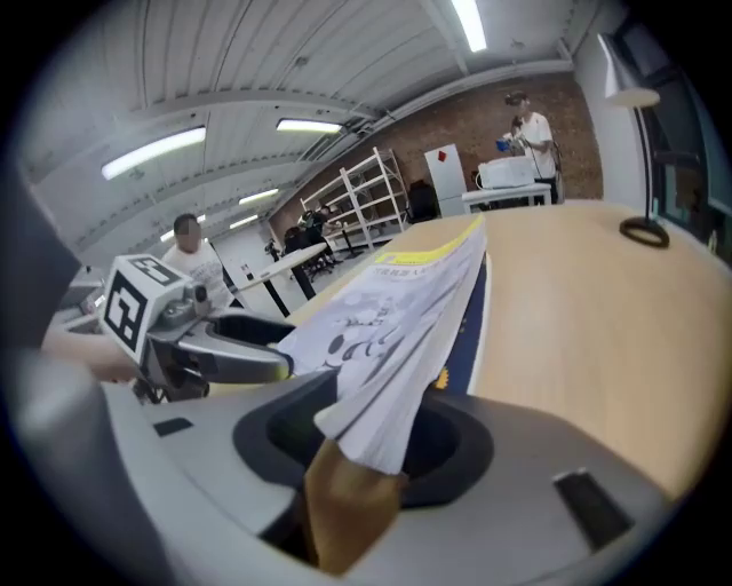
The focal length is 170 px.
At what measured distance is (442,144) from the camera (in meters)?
2.504

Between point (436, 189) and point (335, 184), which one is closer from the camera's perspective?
point (436, 189)

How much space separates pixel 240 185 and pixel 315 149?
7.098ft

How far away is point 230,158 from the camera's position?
7.193ft

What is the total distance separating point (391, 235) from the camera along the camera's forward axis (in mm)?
4058

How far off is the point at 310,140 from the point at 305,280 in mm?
3485

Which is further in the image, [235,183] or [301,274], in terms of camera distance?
[235,183]

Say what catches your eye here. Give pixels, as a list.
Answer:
- dark blue book [466,342]

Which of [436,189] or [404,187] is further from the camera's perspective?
[404,187]

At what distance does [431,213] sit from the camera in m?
3.180

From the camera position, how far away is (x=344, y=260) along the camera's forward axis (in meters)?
4.068

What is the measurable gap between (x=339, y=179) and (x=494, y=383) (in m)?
4.418

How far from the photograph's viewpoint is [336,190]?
14.455 feet

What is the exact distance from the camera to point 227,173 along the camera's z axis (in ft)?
7.958

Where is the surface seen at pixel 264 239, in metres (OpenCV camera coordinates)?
(-3.918, -2.041, 6.110)

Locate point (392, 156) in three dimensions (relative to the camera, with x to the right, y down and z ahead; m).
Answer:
(0.629, -2.903, 3.104)

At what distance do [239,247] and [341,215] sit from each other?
4.251 meters

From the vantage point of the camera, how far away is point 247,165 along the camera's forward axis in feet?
8.744
